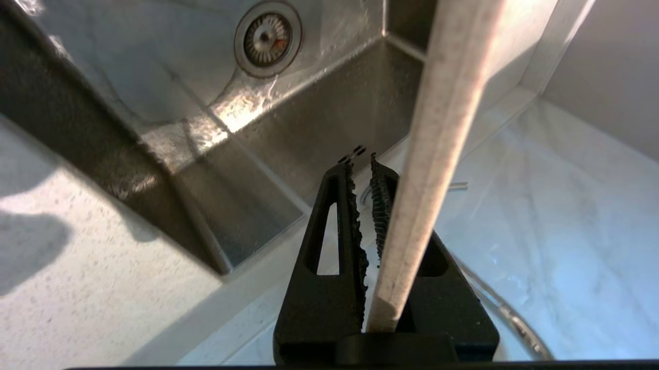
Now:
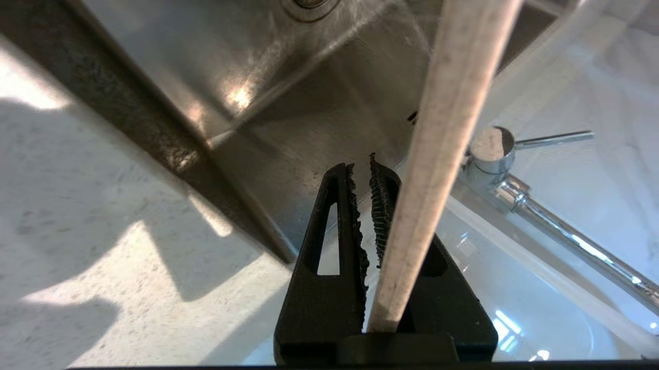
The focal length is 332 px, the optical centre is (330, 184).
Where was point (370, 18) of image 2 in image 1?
[316, 78]
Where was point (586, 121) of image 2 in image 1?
[494, 173]
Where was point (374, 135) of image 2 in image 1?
[308, 173]
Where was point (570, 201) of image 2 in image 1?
[471, 239]
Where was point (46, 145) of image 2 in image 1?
[27, 177]
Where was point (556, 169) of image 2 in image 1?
[464, 212]
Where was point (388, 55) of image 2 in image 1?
[330, 108]
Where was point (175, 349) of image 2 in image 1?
[112, 335]
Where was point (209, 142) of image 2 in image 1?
[171, 169]
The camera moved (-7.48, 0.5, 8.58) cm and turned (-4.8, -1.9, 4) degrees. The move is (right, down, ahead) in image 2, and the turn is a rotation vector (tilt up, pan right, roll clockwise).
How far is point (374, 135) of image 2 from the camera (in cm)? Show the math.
Match in image 1: (308, 173)
Lens distortion: small
With the camera's turn undone = (308, 173) rotated by (4.8, 1.9, -4) degrees = (317, 146)
Disparity in x = 317 - 374 = -57 px
Pixels from centre = 317 - 330 = -13 px
Depth = (focal length * move right - pixels from centre * move ahead) / disparity = (332 * (-7.48) - (-13) * 8.58) / (-57) = (-2483.36 - (-111.54)) / (-57) = -2371.82 / (-57) = 41.6 cm
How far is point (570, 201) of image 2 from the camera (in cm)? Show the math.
Match in image 1: (471, 239)
Lens distortion: small
With the camera's turn undone = (471, 239) rotated by (4.8, 1.9, -4) degrees = (485, 201)
Disparity in x = 485 - 570 = -85 px
Pixels from centre = 485 - 330 = 155 px
Depth = (focal length * move right - pixels from centre * move ahead) / disparity = (332 * (-7.48) - 155 * 8.58) / (-85) = (-2483.36 - 1329.9) / (-85) = -3813.26 / (-85) = 44.9 cm
